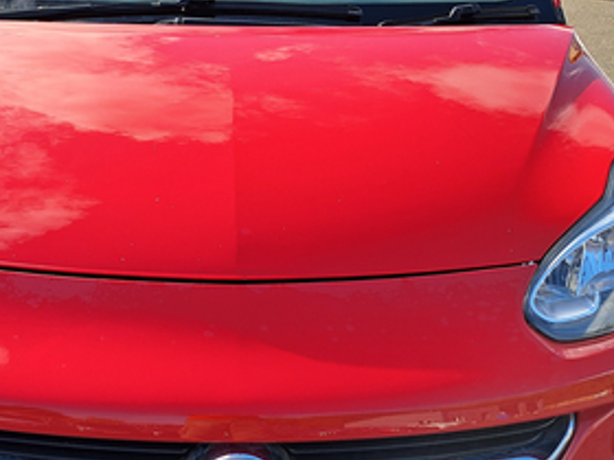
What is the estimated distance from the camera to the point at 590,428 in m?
1.45

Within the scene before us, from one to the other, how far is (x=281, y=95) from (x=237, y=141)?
20cm

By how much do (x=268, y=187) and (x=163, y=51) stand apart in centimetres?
55

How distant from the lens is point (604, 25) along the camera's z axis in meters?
7.30

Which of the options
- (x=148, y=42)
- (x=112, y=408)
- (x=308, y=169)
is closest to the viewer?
(x=112, y=408)

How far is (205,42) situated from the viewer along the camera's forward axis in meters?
2.00

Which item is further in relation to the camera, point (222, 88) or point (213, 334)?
point (222, 88)

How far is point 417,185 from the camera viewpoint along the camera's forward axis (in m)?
1.59

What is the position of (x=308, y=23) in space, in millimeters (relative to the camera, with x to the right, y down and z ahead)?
(1, -460, 2159)

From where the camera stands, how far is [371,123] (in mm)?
1743

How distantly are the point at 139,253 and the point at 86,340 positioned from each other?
0.54 feet

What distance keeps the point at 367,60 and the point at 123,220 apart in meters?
0.72

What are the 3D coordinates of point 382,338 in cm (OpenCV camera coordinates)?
(10, 15, 136)

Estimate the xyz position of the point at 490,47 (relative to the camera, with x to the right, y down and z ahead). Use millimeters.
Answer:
(381, -385, 2081)

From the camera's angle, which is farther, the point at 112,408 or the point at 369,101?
the point at 369,101

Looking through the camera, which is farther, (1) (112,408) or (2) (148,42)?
(2) (148,42)

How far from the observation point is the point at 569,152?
1.74m

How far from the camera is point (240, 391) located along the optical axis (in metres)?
1.29

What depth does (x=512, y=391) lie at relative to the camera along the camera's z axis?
1.37 m

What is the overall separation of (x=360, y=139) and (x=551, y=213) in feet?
1.12

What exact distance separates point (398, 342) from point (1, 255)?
60 cm

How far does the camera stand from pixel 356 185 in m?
1.58

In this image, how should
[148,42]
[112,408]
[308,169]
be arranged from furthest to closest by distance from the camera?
[148,42], [308,169], [112,408]
